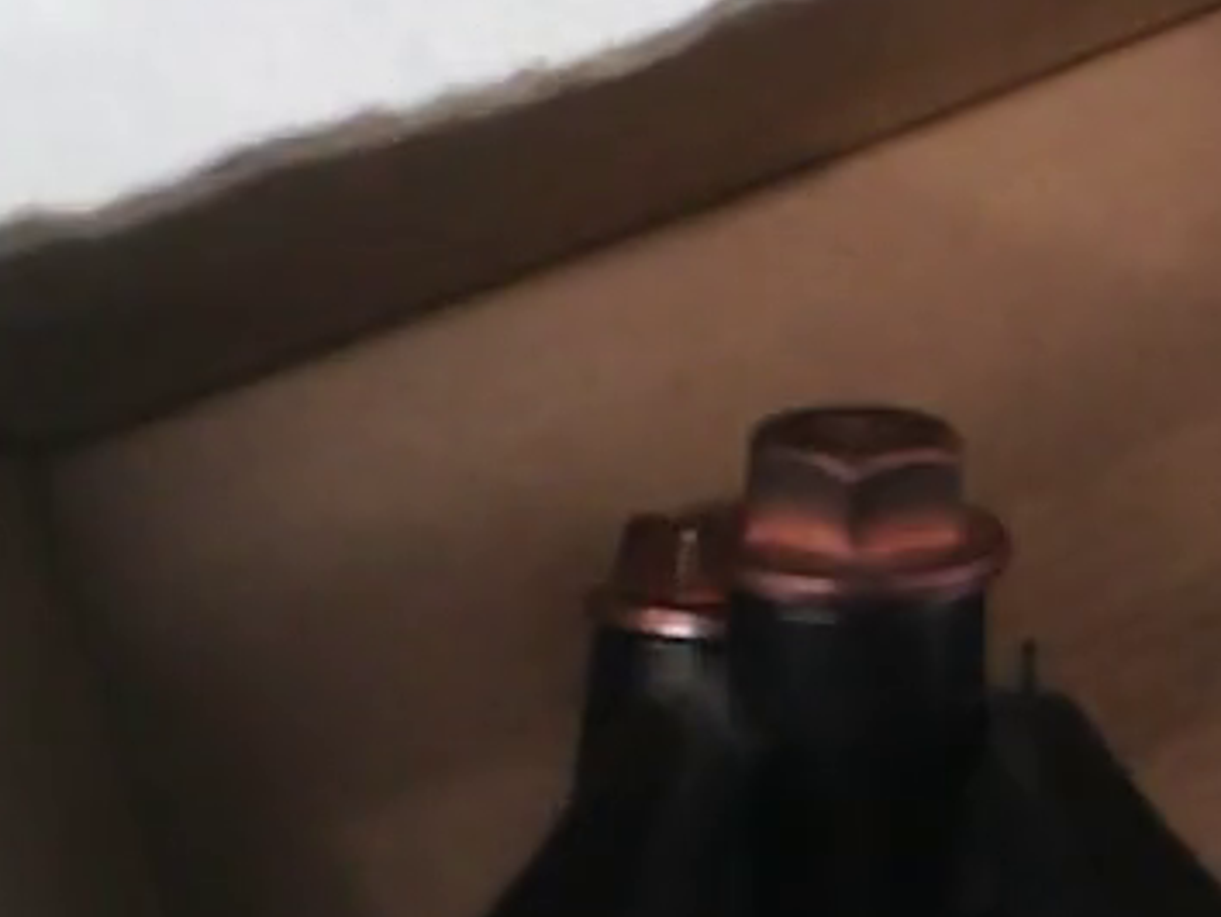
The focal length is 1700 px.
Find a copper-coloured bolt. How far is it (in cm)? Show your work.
Location: (853, 501)
Opposite edges: (746, 505), (967, 505)
Apparent size = 967 − 746 = 221 px
Actual size ≈ 1.4 cm
Depth = focal length × actual size ÷ apparent size = 1700 × 1.4 ÷ 221 = 10.8 cm
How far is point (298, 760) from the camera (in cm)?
14.5
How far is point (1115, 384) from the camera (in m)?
0.163
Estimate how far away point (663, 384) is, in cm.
15.5
